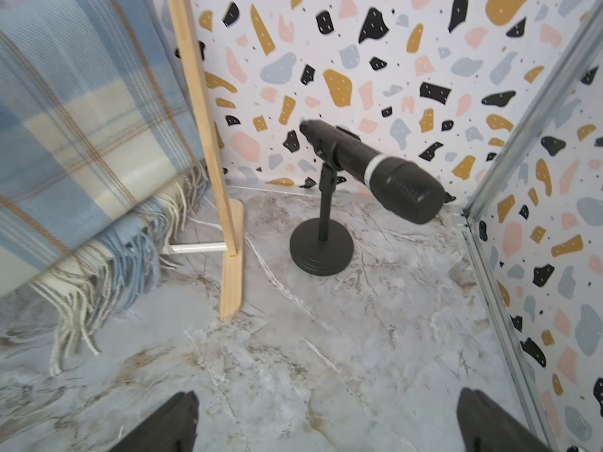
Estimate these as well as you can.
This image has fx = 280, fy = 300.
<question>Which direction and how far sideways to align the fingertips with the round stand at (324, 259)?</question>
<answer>14 mm to the left, more or less.</answer>
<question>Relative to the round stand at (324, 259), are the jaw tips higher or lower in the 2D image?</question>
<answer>In the 2D image, the jaw tips appear lower than the round stand at (324, 259).</answer>
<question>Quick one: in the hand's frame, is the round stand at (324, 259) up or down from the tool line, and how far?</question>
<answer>Move 130 mm down.</answer>
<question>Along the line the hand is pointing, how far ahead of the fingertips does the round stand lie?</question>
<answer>About 329 mm along the axis.</answer>
